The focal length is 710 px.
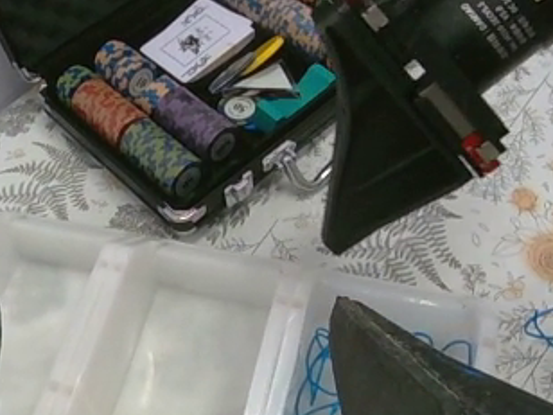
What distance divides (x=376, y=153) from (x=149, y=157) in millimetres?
262

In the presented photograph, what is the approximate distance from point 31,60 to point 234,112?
0.190 meters

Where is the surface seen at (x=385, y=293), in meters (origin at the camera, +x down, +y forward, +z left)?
(0.058, 0.486, -0.071)

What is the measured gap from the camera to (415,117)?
0.320 metres

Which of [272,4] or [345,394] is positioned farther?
[272,4]

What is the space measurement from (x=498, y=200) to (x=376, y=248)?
10.6 cm

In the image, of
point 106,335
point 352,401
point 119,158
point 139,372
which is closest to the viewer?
point 352,401

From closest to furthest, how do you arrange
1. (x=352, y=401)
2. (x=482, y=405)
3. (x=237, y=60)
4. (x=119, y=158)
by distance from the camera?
(x=482, y=405), (x=352, y=401), (x=119, y=158), (x=237, y=60)

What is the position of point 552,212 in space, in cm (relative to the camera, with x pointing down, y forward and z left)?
(0.5, 57.1, -20.8)

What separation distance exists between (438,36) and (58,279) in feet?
1.168

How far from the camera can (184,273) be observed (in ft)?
1.681

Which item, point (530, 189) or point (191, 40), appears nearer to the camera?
point (530, 189)

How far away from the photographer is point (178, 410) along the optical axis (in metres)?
0.478

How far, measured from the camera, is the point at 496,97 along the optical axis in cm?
64.2

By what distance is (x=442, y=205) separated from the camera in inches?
22.78

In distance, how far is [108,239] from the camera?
0.507 m

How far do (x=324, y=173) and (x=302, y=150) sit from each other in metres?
0.038

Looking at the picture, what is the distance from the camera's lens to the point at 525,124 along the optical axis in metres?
0.624

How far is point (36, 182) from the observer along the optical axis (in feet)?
1.975

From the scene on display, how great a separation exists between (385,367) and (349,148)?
0.230 metres

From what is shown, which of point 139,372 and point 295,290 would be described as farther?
point 139,372

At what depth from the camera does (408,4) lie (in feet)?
0.969

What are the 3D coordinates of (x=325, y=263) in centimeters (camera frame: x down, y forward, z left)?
(4.3, 54.9, -3.6)
